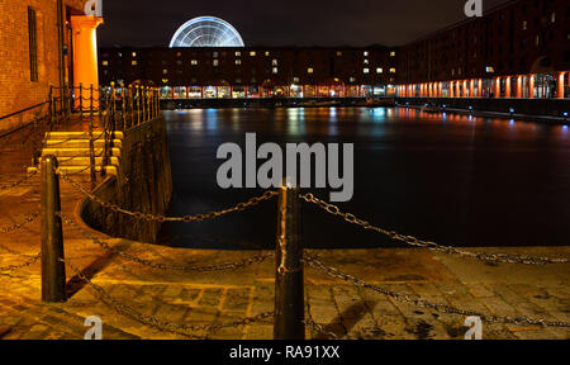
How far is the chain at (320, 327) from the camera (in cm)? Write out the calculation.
Edges: (305, 317), (338, 339)
Physical size ≈ 29.2 cm
Size in pixels = √((338 - 305)² + (339 - 317)²) = 40 px
Focal length ≈ 600 px
Depth = focal length × physical size / size in pixels = 600 × 29.2 / 40 = 438.0 cm
